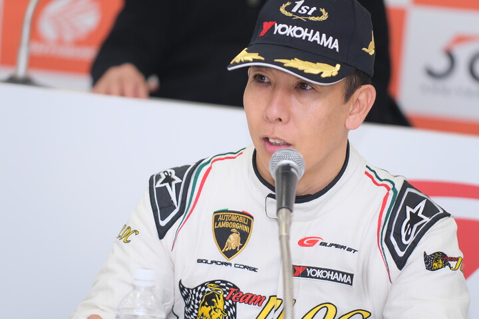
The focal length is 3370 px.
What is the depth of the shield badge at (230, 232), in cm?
490.0
